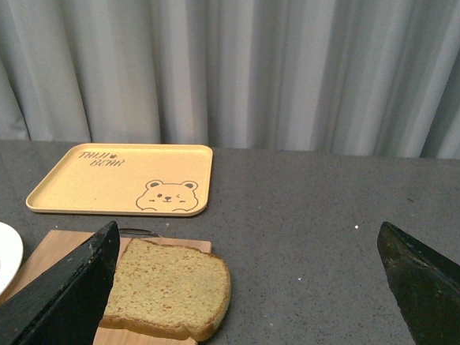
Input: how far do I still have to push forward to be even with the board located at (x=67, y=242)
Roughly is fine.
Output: 25 centimetres
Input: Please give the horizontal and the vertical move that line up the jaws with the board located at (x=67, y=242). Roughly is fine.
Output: left: 22 centimetres, then down: 26 centimetres
